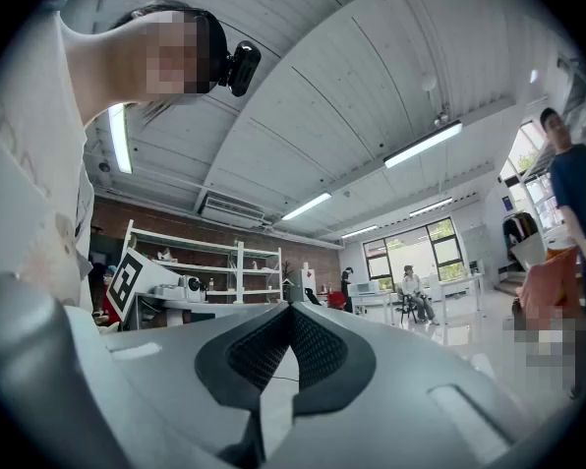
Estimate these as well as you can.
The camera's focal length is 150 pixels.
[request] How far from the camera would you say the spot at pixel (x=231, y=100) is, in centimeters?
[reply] 115.3 centimeters
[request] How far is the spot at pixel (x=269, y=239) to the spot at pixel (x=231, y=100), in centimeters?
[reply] 329.5 centimeters
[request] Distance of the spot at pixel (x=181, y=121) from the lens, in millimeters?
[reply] 1233 millimeters
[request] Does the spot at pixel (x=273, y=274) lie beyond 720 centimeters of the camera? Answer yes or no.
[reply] No
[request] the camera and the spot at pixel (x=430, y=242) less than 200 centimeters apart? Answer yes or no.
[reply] No
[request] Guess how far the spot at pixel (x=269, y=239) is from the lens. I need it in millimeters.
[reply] 4072 millimeters
